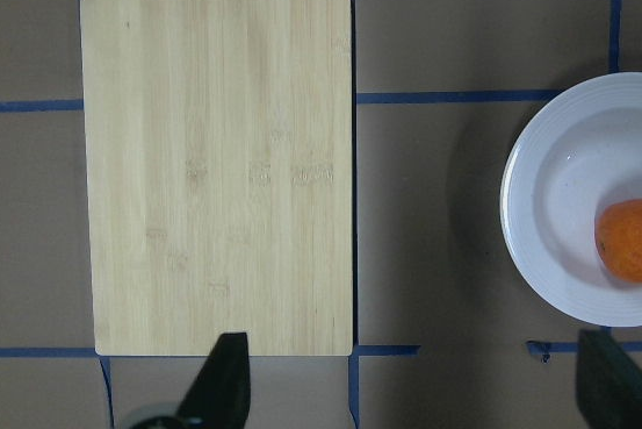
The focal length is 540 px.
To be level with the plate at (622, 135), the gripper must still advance 33.6 cm.
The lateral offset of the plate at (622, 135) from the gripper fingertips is 21.8 cm right.
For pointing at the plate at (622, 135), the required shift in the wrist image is up.
